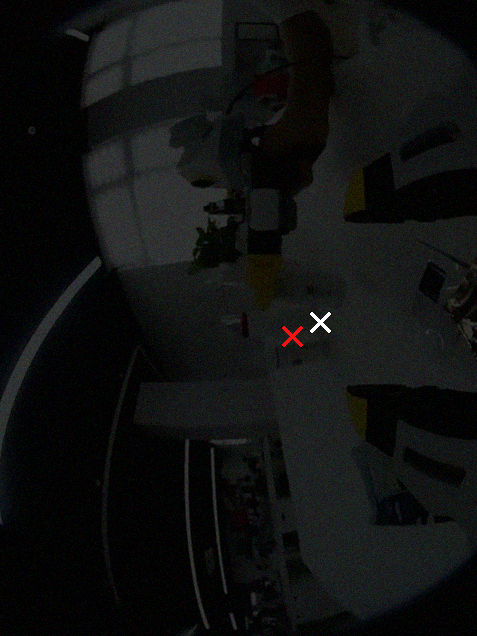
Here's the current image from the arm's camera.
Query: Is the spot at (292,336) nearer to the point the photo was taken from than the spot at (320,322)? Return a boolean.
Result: false
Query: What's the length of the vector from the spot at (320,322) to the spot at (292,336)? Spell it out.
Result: twenty-one centimetres
